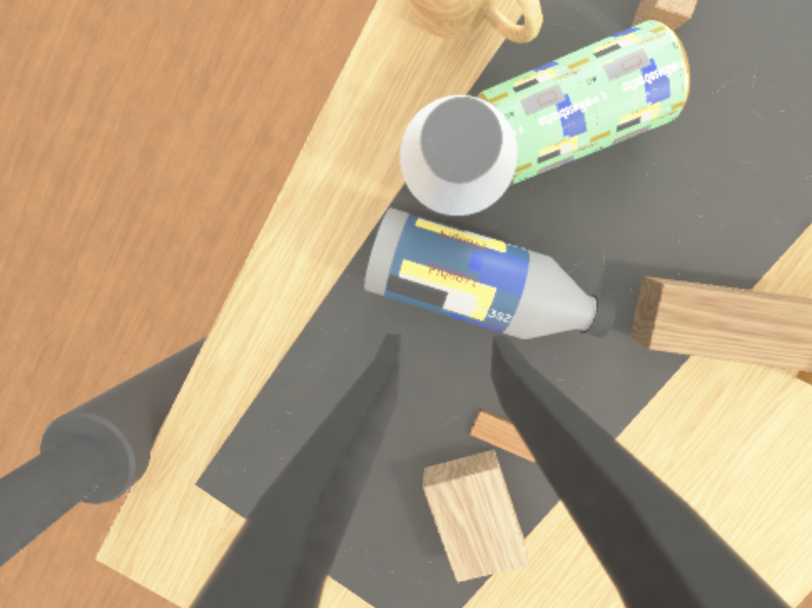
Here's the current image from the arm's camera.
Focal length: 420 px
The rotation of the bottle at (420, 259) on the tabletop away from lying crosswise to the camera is 16 degrees.
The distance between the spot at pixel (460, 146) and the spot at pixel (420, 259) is 13.4 cm.
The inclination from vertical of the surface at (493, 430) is 90 degrees.
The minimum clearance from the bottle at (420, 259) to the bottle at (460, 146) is 0.9 cm.
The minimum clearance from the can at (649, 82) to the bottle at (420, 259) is 4.1 cm.
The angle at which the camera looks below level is 75 degrees.
